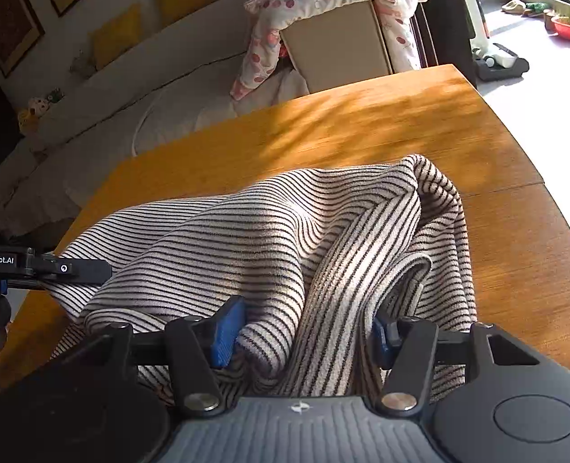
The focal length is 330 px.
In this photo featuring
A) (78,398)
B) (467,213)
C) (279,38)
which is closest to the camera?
(78,398)

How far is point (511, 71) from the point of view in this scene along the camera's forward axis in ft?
4.071

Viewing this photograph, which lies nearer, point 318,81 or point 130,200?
point 130,200

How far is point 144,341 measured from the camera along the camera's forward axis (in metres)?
0.082

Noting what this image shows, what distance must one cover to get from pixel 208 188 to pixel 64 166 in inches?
56.54

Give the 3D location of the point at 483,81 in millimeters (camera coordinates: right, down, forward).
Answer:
(969, -741, 1322)

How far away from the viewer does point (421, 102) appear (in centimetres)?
31.6

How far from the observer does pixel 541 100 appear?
108.3 centimetres

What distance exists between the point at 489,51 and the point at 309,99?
150.2 centimetres

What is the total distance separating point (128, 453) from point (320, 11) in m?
0.801

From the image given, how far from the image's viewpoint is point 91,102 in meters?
1.658

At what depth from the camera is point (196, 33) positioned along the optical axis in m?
1.339

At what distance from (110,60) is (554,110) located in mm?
2261

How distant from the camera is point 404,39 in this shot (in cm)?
71.7

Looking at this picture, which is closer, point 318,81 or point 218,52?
point 318,81

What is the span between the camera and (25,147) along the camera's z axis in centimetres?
188.1

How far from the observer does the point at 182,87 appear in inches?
45.29

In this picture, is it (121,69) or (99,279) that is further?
(121,69)

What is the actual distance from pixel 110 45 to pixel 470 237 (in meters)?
2.024

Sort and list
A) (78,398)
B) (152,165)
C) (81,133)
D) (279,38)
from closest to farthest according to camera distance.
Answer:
1. (78,398)
2. (152,165)
3. (279,38)
4. (81,133)

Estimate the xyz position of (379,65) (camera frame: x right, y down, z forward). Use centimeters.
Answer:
(23.4, -41.5, 74.4)

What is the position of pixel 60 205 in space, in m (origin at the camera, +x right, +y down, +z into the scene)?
(-1.057, -0.114, 1.322)

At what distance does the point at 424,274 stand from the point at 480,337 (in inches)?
2.22
